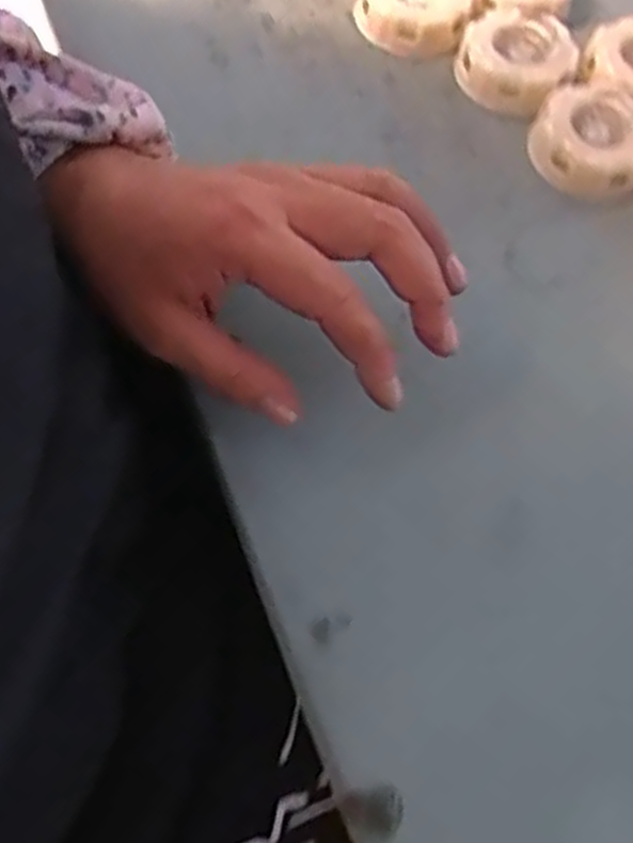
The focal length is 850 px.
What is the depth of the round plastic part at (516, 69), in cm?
45.0
